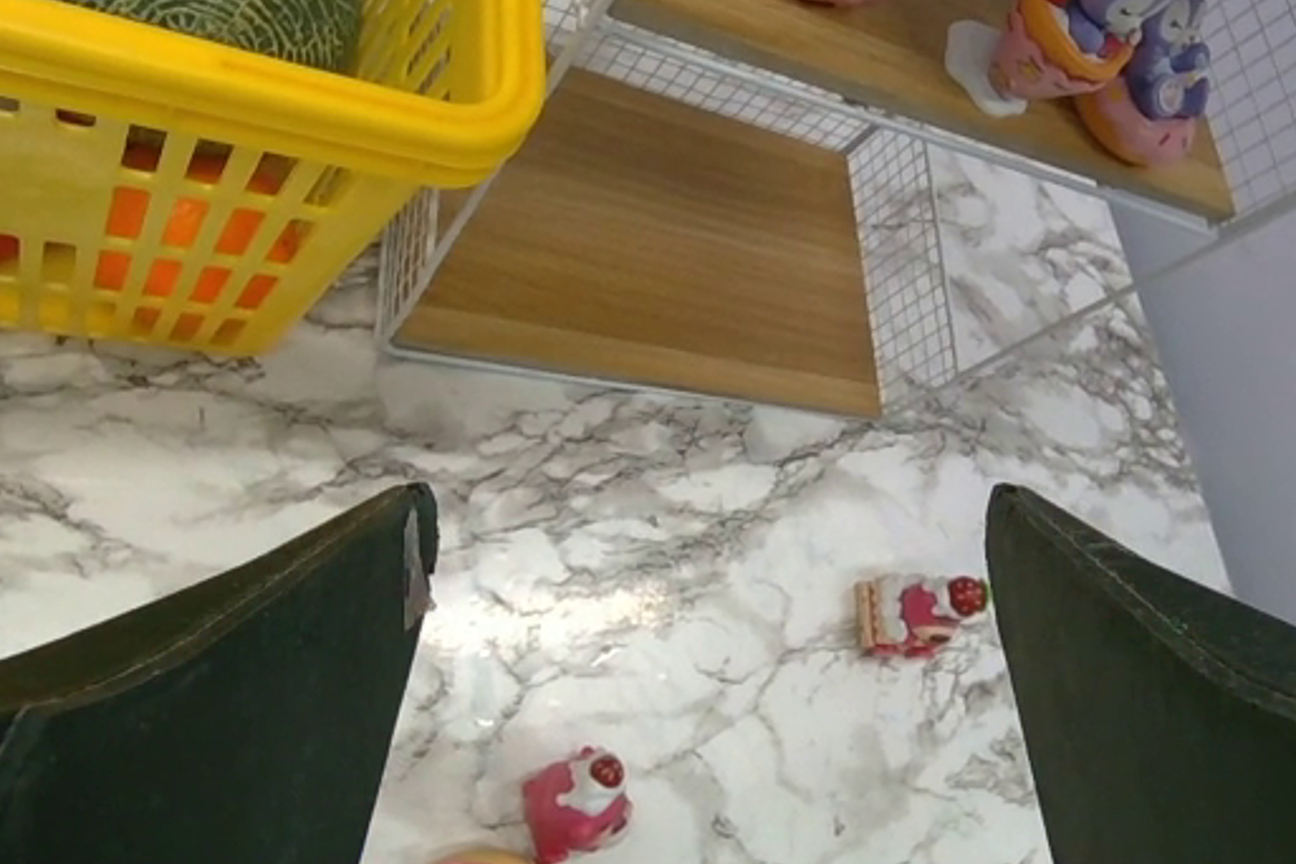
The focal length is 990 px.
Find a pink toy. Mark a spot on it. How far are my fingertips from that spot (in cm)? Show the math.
Where the fingertips would meet: at (707, 513), depth ≈ 14.9 cm
Pink toy: at (577, 807), depth ≈ 38.5 cm
Forward = object depth − fingertip depth = 38.5 − 14.9 = 23.6 cm
Right of the fingertips ≈ -6.1 cm
Down from the fingertips ≈ 14.5 cm
Total distance = √(forward² + right² + down²) = √(23.6² + (-6.1)² + 14.5²) = 28.4 cm
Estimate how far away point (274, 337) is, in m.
0.406
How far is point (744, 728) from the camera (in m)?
0.497
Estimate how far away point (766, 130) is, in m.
0.638
